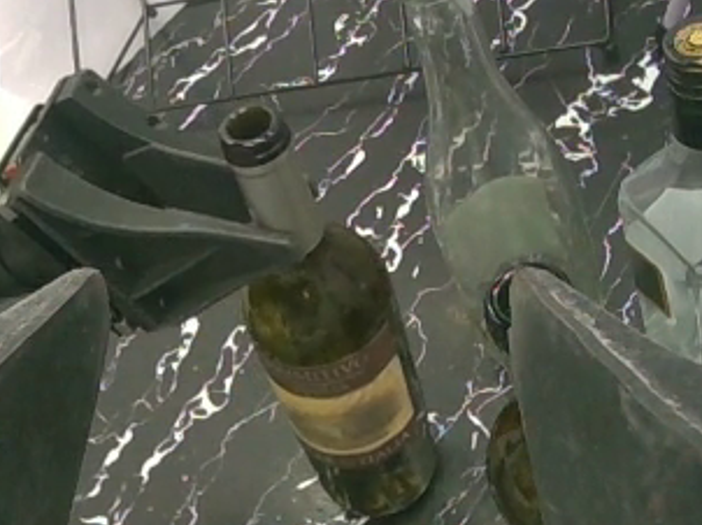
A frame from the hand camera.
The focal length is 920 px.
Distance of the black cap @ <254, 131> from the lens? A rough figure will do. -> 37 centimetres
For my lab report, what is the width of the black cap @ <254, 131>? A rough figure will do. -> 3 centimetres
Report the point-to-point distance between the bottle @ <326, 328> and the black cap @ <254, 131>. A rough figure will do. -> 10 centimetres
